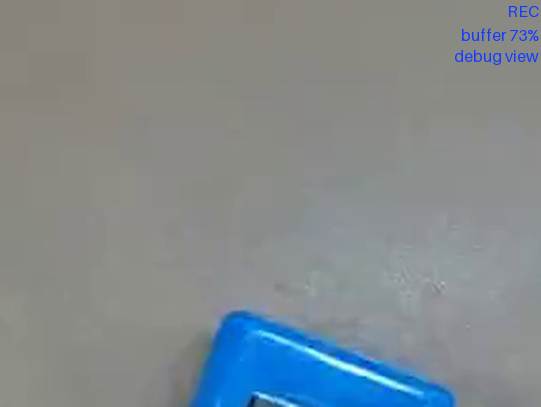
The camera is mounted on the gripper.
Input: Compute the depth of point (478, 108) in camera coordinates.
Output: ~19.7 cm
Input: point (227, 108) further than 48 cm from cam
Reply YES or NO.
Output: NO
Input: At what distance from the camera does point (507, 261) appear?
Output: ~18.7 cm
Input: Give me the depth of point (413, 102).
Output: ~19.7 cm
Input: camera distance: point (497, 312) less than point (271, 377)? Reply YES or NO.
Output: NO
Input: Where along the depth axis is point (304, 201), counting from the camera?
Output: ~19.0 cm
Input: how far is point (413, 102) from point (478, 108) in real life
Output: ~1.8 cm
